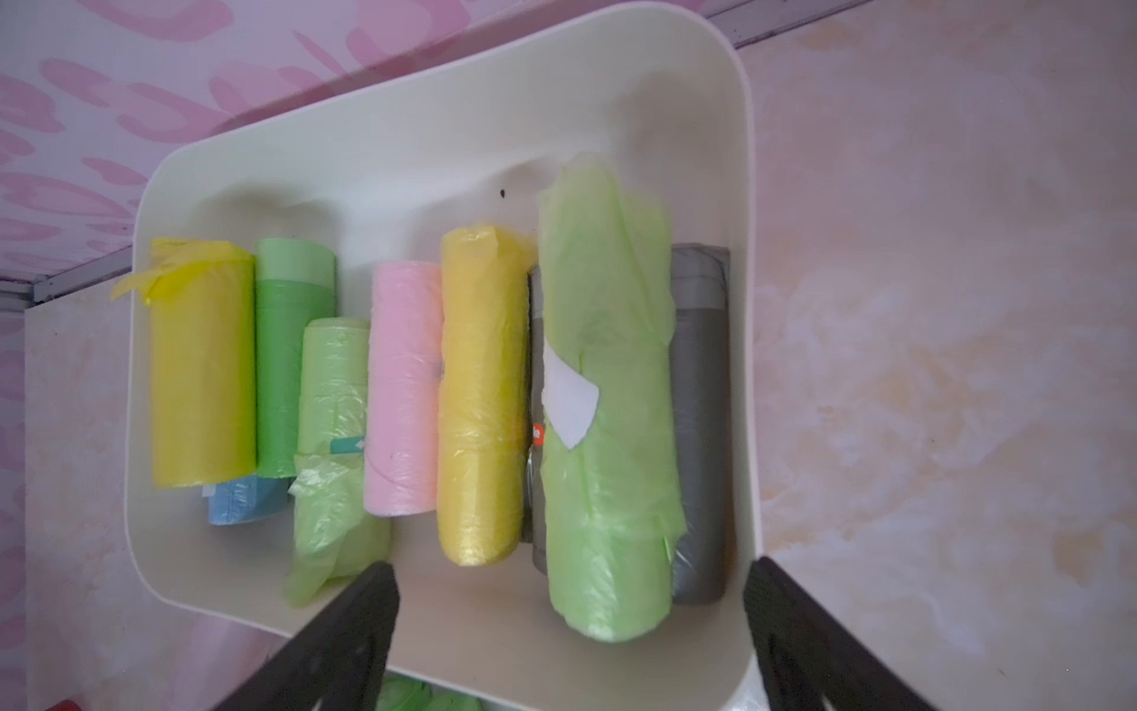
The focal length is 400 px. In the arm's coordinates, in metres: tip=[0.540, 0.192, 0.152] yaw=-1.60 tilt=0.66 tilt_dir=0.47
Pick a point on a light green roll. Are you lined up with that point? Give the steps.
Light green roll: pixel (613, 505)
Going straight down, the gripper lands at: (612, 527)
Gap right in the image ≈ 0.001 m
Gap up in the image ≈ 0.007 m
Image right, in the arm's axes = (cos(yaw), sin(yaw)) = (cos(-1.60), sin(-1.60)) = (-0.029, -1.000)
Image up, in the arm's axes = (-sin(yaw), cos(yaw)) = (1.000, -0.029)
Move = gap right · image right + gap up · image up = 0.001 · (-0.029, -1.000) + 0.007 · (1.000, -0.029) = (0.007, -0.001) m
Target = tip + move = (0.540, 0.192) + (0.007, -0.001) = (0.547, 0.191) m
Distance to move = √(0.007² + (-0.001)²) = 0.007 m
Lined up (within 0.02 m)? 0.007 < 0.02, so yes
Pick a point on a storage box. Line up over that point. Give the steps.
Storage box: pixel (369, 171)
Going straight down, the gripper lands at: (612, 527)
Gap right in the image ≈ -0.164 m
Gap up in the image ≈ 0.172 m
Image right, in the arm's axes = (cos(yaw), sin(yaw)) = (cos(-1.60), sin(-1.60)) = (-0.029, -1.000)
Image up, in the arm's axes = (-sin(yaw), cos(yaw)) = (1.000, -0.029)
Move = gap right · image right + gap up · image up = -0.164 · (-0.029, -1.000) + 0.172 · (1.000, -0.029) = (0.177, 0.159) m
Target = tip + move = (0.540, 0.192) + (0.177, 0.159) = (0.717, 0.351) m
Distance to move = √(0.177² + 0.159²) = 0.238 m
Already lined up (within 0.02 m)? 0.238 ≥ 0.02, so no
